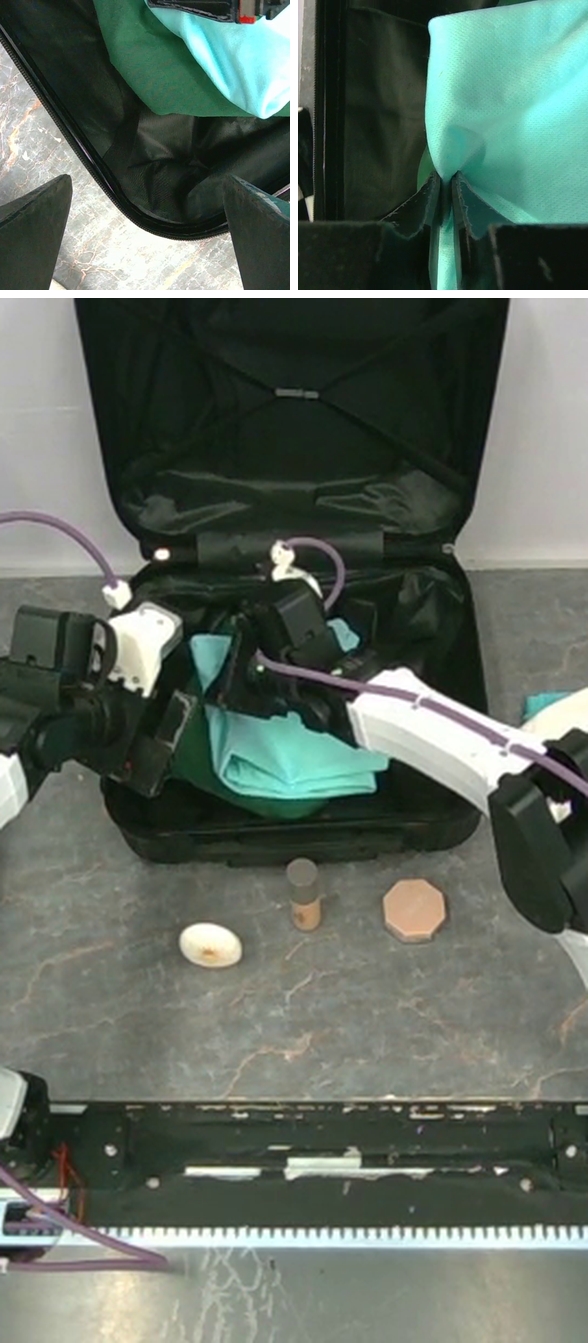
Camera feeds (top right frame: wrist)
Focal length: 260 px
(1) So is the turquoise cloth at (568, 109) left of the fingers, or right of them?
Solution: right
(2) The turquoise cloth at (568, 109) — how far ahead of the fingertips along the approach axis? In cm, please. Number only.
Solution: 2.7
